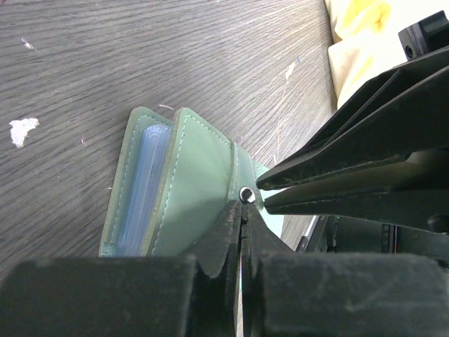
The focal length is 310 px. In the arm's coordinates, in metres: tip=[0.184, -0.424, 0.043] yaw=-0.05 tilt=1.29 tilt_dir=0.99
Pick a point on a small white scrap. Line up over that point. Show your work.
Small white scrap: at (22, 125)
Where the gripper would land: (239, 208)
Error right in the image ~ -0.083 m
Error up in the image ~ 0.026 m
Image right, in the arm's axes = (cos(yaw), sin(yaw)) = (cos(-0.05), sin(-0.05)) = (0.999, -0.050)
Image up, in the arm's axes = (-sin(yaw), cos(yaw)) = (0.050, 0.999)
Move = error right * image right + error up * image up = -0.083 * (0.999, -0.050) + 0.026 * (0.050, 0.999) = (-0.082, 0.030) m
New position = tip + move = (0.184, -0.424) + (-0.082, 0.030) = (0.102, -0.394) m
Distance to move = sqrt((-0.082)**2 + 0.030**2) = 0.087 m
Lined up to begin with (within 0.02 m)? 0.087 >= 0.02, so no
